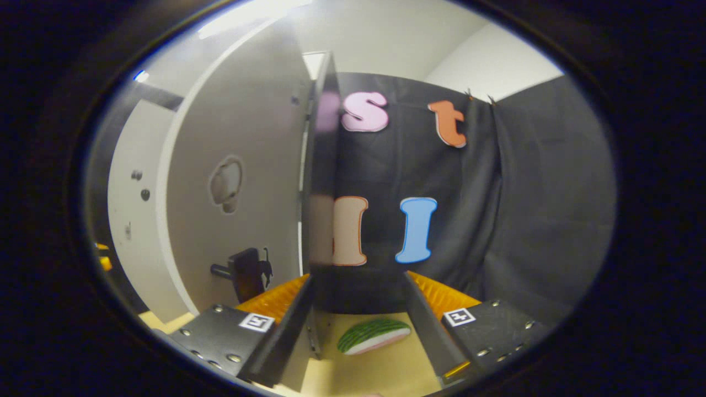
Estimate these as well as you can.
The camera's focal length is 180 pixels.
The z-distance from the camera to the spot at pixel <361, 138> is 658 millimeters.
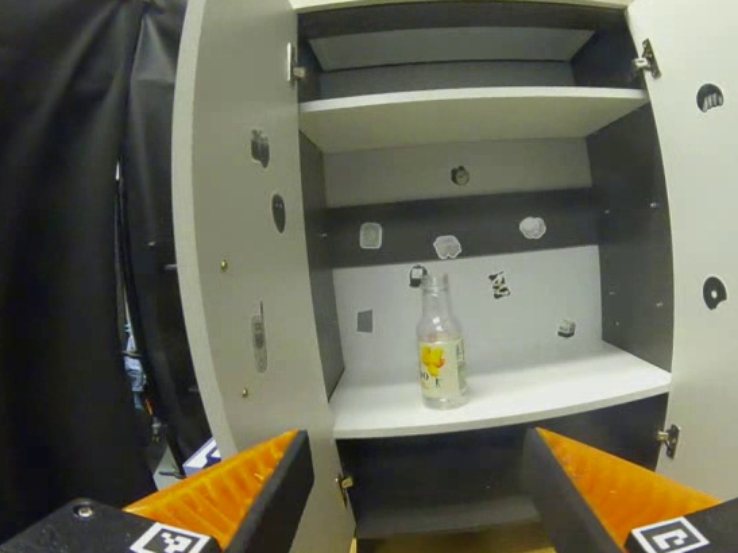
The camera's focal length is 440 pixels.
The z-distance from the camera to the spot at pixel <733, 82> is 263 millimeters.
